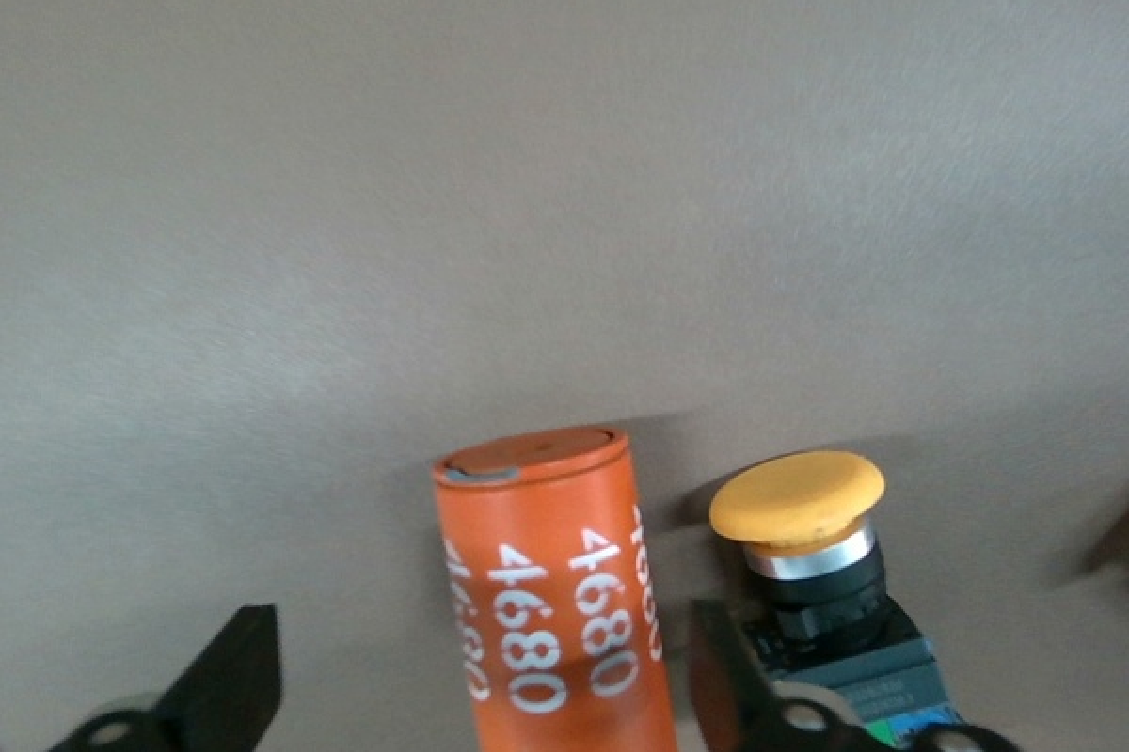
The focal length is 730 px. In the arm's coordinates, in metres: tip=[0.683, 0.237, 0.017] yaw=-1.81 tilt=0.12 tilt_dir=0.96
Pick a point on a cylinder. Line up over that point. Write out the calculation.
Cylinder: pixel (556, 621)
Going straight down, the gripper lands at: (486, 622)
Offset right in the image ≈ 0.017 m
Offset up in the image ≈ 0.006 m
Image right, in the arm's axes = (cos(yaw), sin(yaw)) = (cos(-1.81), sin(-1.81)) = (-0.237, -0.972)
Image up, in the arm's axes = (-sin(yaw), cos(yaw)) = (0.972, -0.237)
Move = offset right × image right + offset up × image up = 0.017 × (-0.237, -0.972) + 0.006 × (0.972, -0.237) = (0.002, -0.018) m
Goal = tip + move = (0.683, 0.237) + (0.002, -0.018) = (0.685, 0.219) m
Distance to move = √(0.002² + (-0.018)²) = 0.018 m
Already lined up (within 0.02 m)? 0.018 < 0.02, so yes
